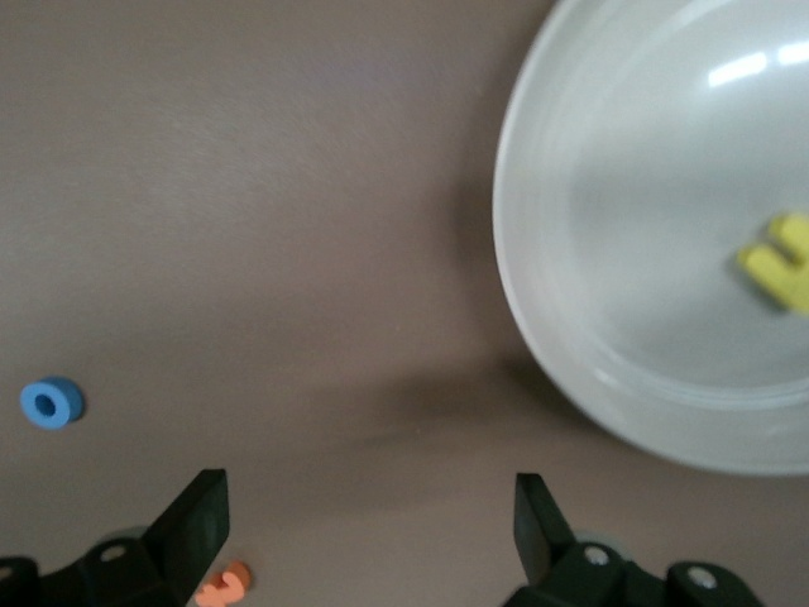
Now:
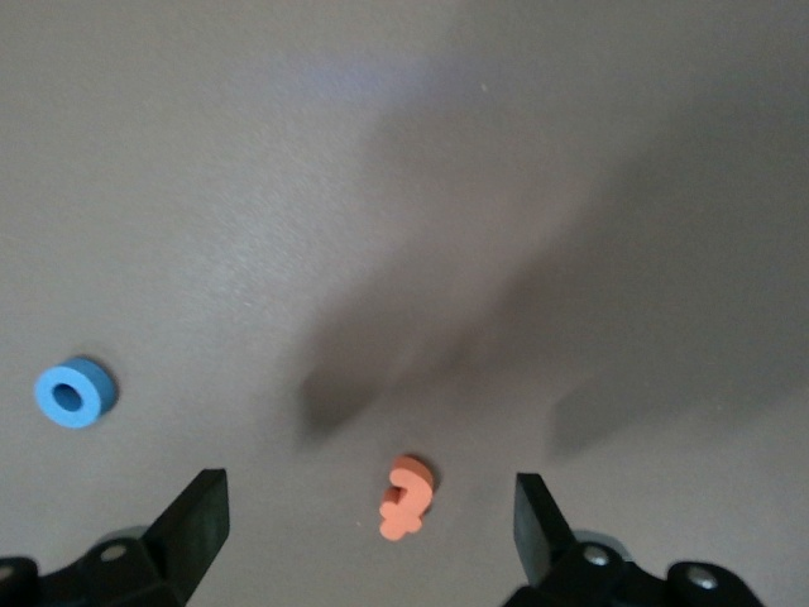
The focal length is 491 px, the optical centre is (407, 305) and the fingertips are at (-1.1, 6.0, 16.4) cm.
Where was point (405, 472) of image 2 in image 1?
[231, 575]
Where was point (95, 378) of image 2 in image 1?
[67, 391]
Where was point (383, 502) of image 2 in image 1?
[208, 583]
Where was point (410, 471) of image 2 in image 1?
[234, 574]
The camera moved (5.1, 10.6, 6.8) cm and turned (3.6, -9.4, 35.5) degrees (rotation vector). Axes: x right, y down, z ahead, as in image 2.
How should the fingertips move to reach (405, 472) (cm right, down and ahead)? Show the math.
Match in image 1: (231, 575)
Lens distortion: small
Corrected for the turn = (231, 575) rotated by (-3.6, 9.4, -35.5) degrees = (507, 640)
Shift in y = 640 - 472 = 168 px
Pixels from centre = 640 - 305 = 335 px
Depth = (focal length · move down - pixels from centre · move ahead) / shift = (491 · 10.6 - 335 · 6.8) / 168 = (5204.6 - 2278) / 168 = 2926.6 / 168 = 17.4 cm
Right of the camera = (x - centre x) · depth / focal length = (405 - 407) · 17.4 / 491 = -0.1 cm
Down from the camera = (y - centre y) · depth / focal length = (472 - 305) · 17.4 / 491 = 5.9 cm
Offset = (right, down, depth) - fingertips = (-0.1, 5.9, 17.4) - (-1.1, 6.0, 16.4) = (1.0, -0.1, 1.0) cm
Between the fingers? maybe
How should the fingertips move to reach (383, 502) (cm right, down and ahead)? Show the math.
Match in image 1: (208, 583)
Lens distortion: small
Corrected for the turn = (208, 583) rotated by (-3.6, 9.4, -35.5) degrees = (493, 659)
Shift in y = 659 - 502 = 157 px
Pixels from centre = 659 - 305 = 354 px
Depth = (focal length · move down - pixels from centre · move ahead) / shift = (491 · 10.6 - 354 · 6.8) / 157 = (5204.6 - 2407.2) / 157 = 2797.4 / 157 = 17.8 cm
Right of the camera = (x - centre x) · depth / focal length = (383 - 407) · 17.8 / 491 = -0.9 cm
Down from the camera = (y - centre y) · depth / focal length = (502 - 305) · 17.8 / 491 = 7.1 cm
Offset = (right, down, depth) - fingertips = (-0.9, 7.1, 17.8) - (-1.1, 6.0, 16.4) = (0.2, 1.1, 1.4) cm
Between the fingers? maybe
